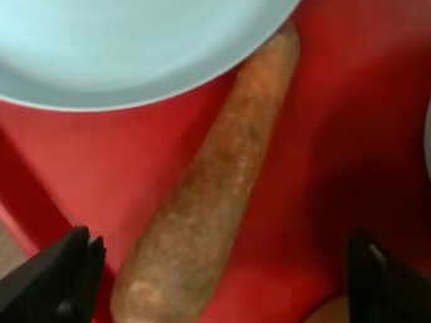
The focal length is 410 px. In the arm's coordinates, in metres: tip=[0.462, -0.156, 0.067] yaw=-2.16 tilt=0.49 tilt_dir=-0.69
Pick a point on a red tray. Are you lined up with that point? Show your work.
Red tray: at (360, 39)
Spot straight below the gripper: (212, 205)
Error right in the picture ≈ 0.064 m
Error up in the picture ≈ 0.063 m
Picture right, in the arm's axes = (cos(yaw), sin(yaw)) = (cos(-2.16), sin(-2.16)) = (-0.556, -0.831)
Picture up, in the arm's axes = (-sin(yaw), cos(yaw)) = (0.831, -0.556)
Move = error right · picture right + error up · picture up = 0.064 · (-0.556, -0.831) + 0.063 · (0.831, -0.556) = (0.017, -0.088) m
New position = tip + move = (0.462, -0.156) + (0.017, -0.088) = (0.479, -0.244) m
Length of the move = √(0.017² + (-0.088)²) = 0.090 m
Lined up (within 0.02 m)? 0.090 ≥ 0.02, so no
